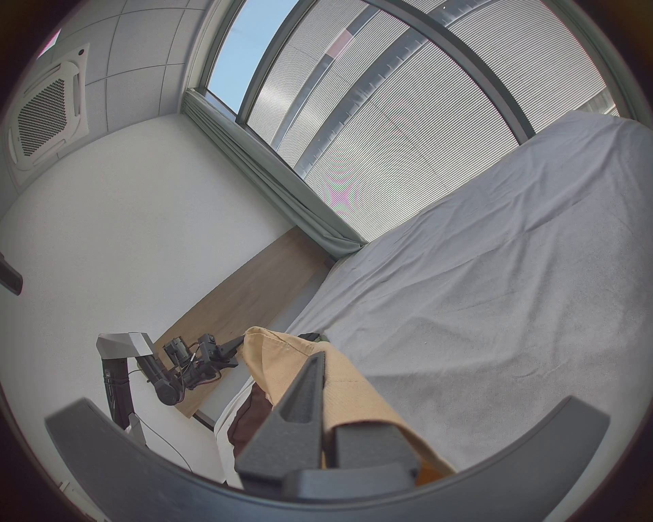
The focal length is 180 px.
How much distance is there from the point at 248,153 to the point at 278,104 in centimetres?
47.3

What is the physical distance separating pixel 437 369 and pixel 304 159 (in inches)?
57.63

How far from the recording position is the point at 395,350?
34.6 cm

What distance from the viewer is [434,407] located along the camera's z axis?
0.19 meters

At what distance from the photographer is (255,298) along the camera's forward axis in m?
1.05

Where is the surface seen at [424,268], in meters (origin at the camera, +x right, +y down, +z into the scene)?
(0.308, 0.022, 0.507)

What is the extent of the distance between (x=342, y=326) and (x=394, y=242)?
548 millimetres

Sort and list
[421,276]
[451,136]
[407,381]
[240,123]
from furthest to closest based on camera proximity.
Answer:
[240,123]
[451,136]
[421,276]
[407,381]

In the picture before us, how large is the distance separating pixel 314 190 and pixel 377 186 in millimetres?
507

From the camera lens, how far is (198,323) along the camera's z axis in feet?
2.63

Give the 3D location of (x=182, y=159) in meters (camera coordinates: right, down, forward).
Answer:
(-1.271, -0.897, 1.143)

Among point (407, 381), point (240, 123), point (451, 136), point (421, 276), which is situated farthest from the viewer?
point (240, 123)

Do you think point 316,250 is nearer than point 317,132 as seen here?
No

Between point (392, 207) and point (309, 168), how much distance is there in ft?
2.31

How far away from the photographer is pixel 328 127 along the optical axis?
104.9 centimetres

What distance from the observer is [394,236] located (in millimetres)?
979

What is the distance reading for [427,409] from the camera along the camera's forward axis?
194mm

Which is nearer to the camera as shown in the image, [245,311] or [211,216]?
[245,311]

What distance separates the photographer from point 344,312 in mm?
680

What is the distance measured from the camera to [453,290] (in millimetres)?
346

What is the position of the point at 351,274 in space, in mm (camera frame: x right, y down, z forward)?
(144, 75, 990)

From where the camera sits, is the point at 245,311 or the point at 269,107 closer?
the point at 245,311

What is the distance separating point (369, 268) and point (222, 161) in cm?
163.1
